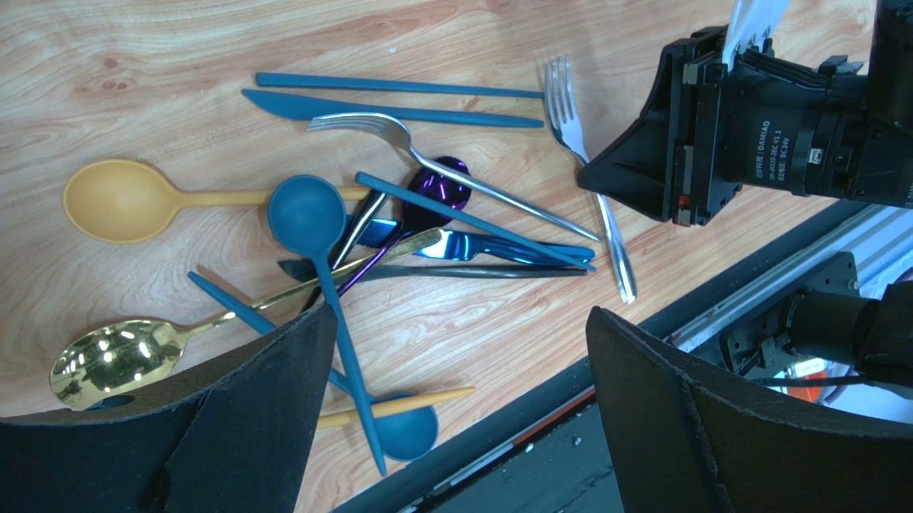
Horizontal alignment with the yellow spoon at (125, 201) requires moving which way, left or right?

Left

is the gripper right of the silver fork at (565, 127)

Nope

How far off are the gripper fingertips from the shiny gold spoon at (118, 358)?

About 17.9 centimeters

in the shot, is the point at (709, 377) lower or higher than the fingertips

Lower

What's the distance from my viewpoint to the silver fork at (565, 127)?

About 33.4 centimeters

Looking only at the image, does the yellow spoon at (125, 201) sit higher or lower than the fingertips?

Higher

